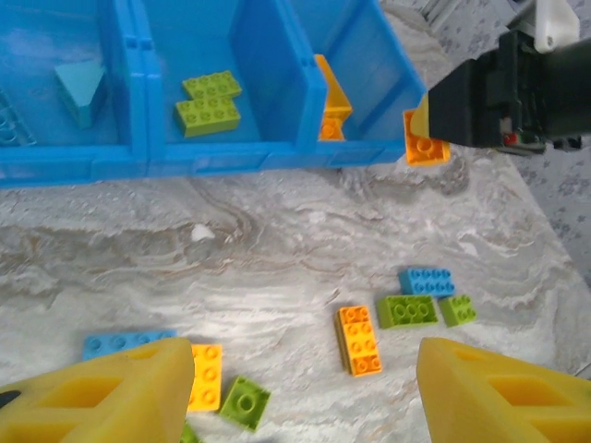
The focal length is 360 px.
Query: distance from camera to the counter seen at (278, 250)?
Result: 14.7 in
Query: camera to the point at (45, 73) distance pls
Result: 13.7 in
Query: distance camera the point at (186, 15)
Result: 17.0 in
Query: How far does the camera sit from the bin seen at (232, 161)?
Result: 13.6 in
